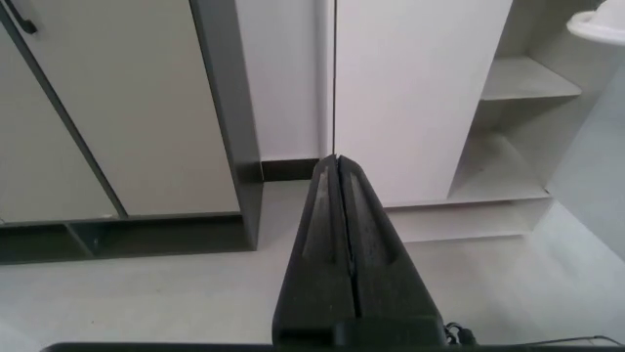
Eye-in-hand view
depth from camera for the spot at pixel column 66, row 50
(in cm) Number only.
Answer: 47.9
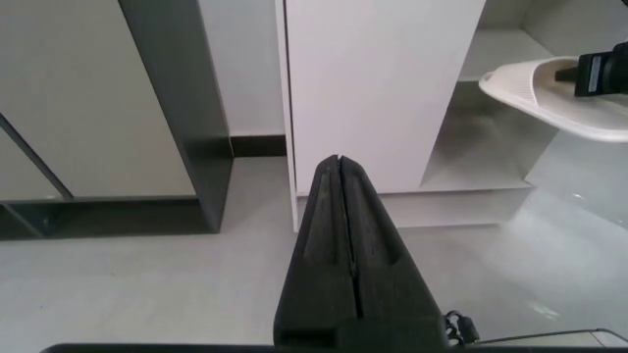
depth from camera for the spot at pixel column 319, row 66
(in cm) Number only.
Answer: 47.0
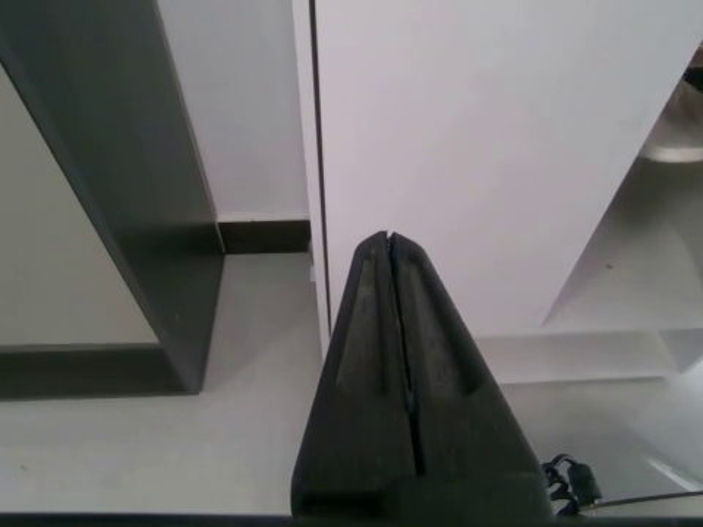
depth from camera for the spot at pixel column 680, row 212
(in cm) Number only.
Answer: 69.0
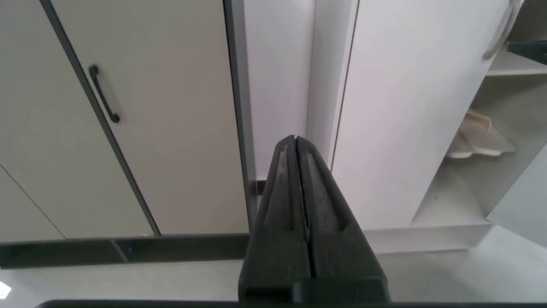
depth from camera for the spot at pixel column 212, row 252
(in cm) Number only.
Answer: 90.7
